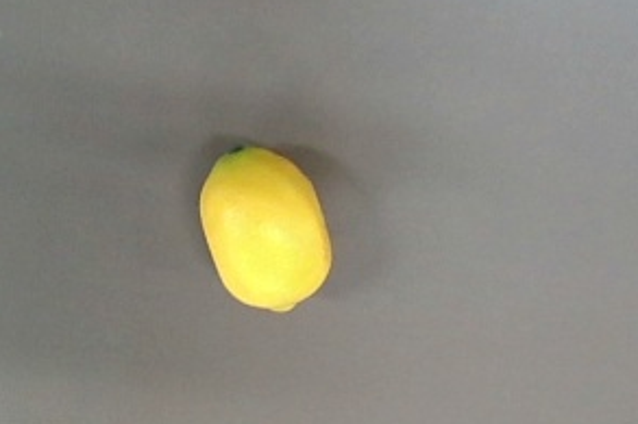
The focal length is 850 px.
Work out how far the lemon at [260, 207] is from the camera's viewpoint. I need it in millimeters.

Depth: 421 mm.

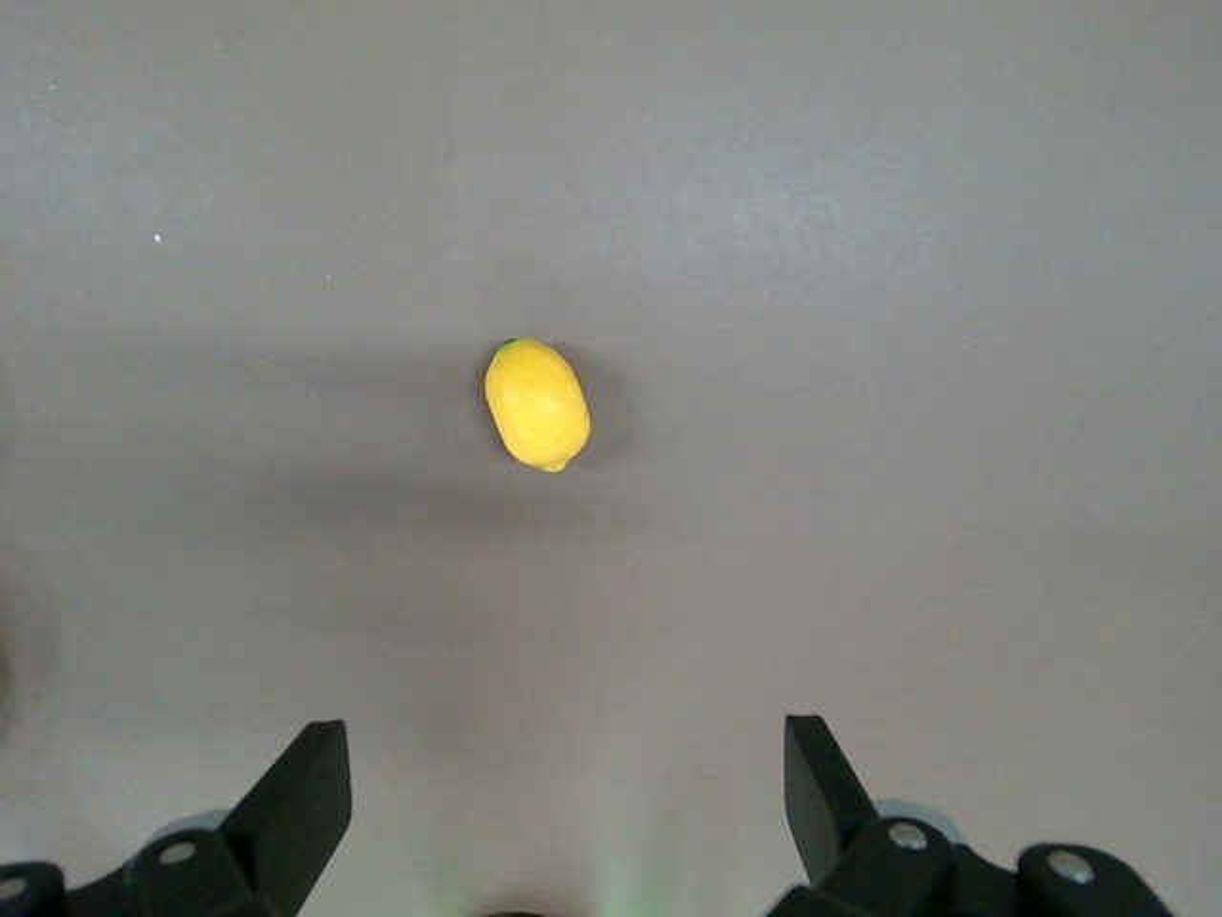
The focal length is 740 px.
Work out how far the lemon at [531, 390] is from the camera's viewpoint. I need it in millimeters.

Depth: 473 mm.

